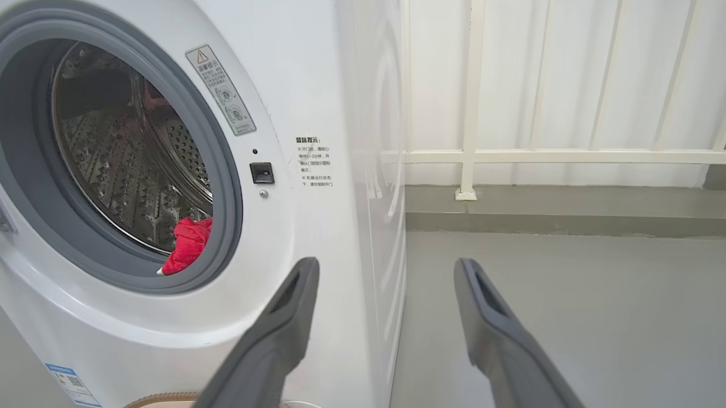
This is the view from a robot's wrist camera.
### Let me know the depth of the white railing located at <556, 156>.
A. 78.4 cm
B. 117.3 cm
B

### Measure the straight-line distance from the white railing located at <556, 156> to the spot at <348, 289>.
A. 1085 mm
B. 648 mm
A

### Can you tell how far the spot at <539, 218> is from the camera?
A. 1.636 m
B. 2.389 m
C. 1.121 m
C

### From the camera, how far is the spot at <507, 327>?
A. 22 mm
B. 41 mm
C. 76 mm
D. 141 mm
C

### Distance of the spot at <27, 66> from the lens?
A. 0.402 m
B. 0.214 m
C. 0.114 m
A

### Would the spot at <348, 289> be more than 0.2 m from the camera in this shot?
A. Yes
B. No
A

